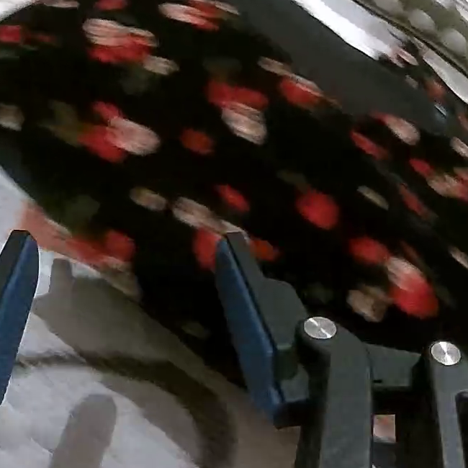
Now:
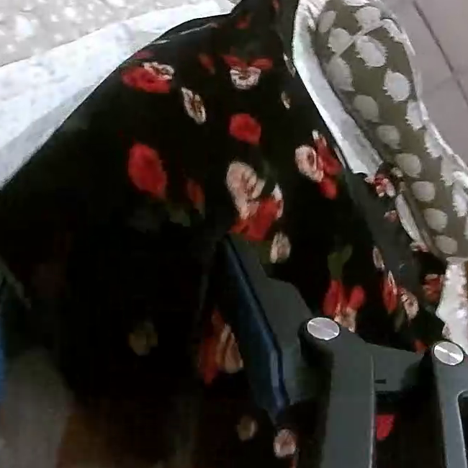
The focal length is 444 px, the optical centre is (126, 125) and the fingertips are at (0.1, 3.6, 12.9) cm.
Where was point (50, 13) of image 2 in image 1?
out of view
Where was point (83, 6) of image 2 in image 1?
out of view
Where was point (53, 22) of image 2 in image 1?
[16, 1]
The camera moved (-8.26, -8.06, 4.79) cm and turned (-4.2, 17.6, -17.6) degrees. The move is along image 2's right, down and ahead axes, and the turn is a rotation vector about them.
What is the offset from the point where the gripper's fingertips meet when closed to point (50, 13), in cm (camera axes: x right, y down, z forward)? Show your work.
Match in image 1: out of view, so can't triangulate
Depth by eye ~ 17.9 cm
Right of the camera ~ -3.2 cm
Down from the camera ~ -4.7 cm
Offset = (right, down, depth) - fingertips = (-3.2, -4.7, 17.9) - (0.1, 3.6, 12.9) = (-3.3, -8.3, 5.0) cm
If I closed now, would that point be between the fingertips? no
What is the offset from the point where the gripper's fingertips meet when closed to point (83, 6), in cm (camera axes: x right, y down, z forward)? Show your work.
Match in image 1: out of view, so can't triangulate
Depth by eye ~ 19.7 cm
Right of the camera ~ -2.0 cm
Down from the camera ~ -5.4 cm
Offset = (right, down, depth) - fingertips = (-2.0, -5.4, 19.7) - (0.1, 3.6, 12.9) = (-2.1, -9.0, 6.8) cm
If I closed now, would that point be between the fingertips? no
